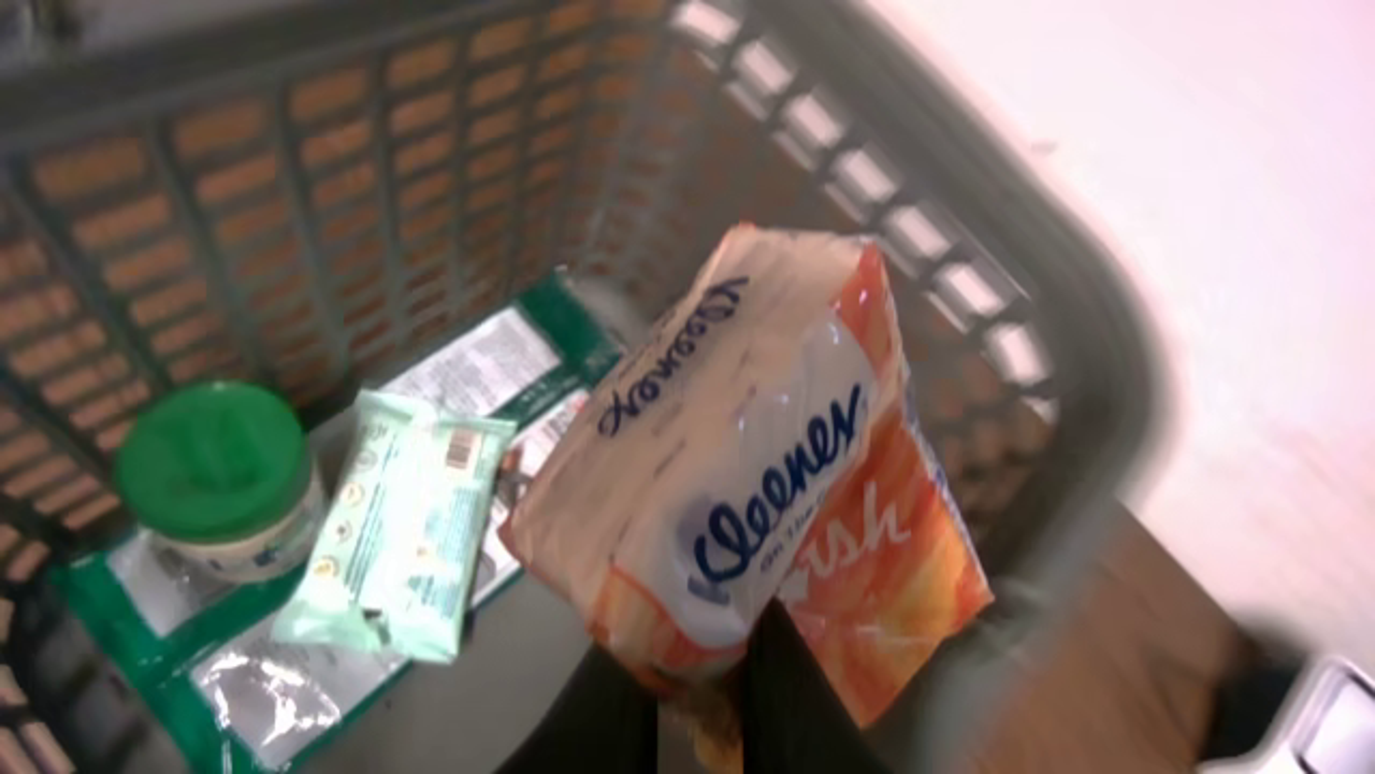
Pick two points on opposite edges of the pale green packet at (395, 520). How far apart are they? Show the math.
True size: about 13.1 cm
Edges: (362, 651), (426, 403)
Size in pixels = sqrt((426 - 362)^2 + (651 - 403)^2) = 256 px
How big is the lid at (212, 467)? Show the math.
True size: about 6.9 cm
Edges: (186, 389), (236, 538)
Size in pixels = sqrt((236 - 186)^2 + (538 - 389)^2) = 157 px
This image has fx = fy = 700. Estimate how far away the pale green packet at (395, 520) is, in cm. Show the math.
Distance from the camera = focal length * true size / size in pixels = 700 * 13.1 / 256 = 35.8 cm
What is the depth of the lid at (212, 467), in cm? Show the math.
Distance from the camera = focal length * true size / size in pixels = 700 * 6.9 / 157 = 30.8 cm
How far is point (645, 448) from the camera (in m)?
0.07
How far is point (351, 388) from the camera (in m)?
0.39
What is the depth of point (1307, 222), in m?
0.43
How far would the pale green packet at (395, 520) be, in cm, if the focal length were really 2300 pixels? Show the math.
Distance from the camera = focal length * true size / size in pixels = 2300 * 13.1 / 256 = 117.7 cm
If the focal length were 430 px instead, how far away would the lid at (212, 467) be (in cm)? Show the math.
Distance from the camera = focal length * true size / size in pixels = 430 * 6.9 / 157 = 18.9 cm
